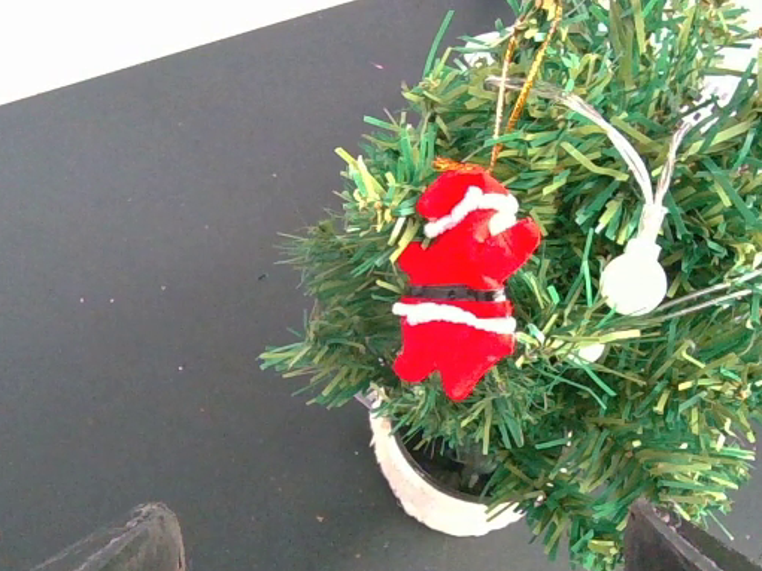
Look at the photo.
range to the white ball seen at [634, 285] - 13.9 cm.
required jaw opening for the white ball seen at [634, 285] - 1.5 cm.
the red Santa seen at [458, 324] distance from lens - 14.4 cm.
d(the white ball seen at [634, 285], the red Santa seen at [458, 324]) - 4.3 cm.
